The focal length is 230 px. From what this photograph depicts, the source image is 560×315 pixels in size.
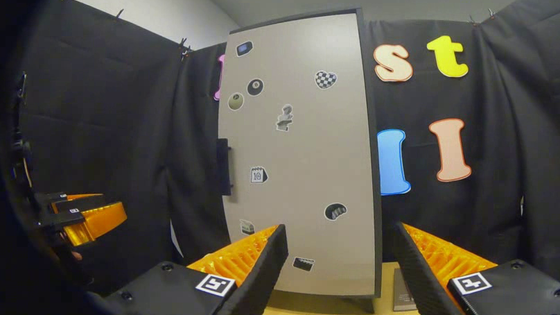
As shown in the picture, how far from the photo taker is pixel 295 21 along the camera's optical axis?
484 millimetres

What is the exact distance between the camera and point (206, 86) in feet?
3.997

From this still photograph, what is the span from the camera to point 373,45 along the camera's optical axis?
90.4cm

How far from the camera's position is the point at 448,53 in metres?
0.734

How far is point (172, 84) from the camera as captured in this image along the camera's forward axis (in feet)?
4.512

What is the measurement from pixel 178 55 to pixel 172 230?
1.326 m

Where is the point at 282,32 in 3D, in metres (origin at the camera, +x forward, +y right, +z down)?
(0.492, -0.014, -0.360)

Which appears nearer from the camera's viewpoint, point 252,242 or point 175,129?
point 252,242

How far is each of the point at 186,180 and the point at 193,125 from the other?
350mm

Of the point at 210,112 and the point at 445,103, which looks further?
the point at 210,112

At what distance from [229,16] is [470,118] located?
9.622 ft

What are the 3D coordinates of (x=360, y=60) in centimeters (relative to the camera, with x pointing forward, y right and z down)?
(42.5, 17.1, -24.5)

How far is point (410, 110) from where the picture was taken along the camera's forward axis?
809mm

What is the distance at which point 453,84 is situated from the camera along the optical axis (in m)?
0.734

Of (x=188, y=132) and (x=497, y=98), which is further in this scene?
(x=188, y=132)

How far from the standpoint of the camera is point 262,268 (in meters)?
0.096

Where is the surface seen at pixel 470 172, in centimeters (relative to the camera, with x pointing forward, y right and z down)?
(69.1, 80.0, 10.1)

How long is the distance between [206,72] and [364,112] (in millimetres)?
1148

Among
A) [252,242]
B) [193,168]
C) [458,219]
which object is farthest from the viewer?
[193,168]

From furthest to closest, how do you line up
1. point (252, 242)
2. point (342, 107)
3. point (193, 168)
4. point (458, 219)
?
point (193, 168) > point (458, 219) > point (342, 107) > point (252, 242)

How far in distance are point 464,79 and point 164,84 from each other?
1.813 metres

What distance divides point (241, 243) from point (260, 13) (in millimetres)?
3092

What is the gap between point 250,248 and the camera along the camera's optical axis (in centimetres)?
11.5
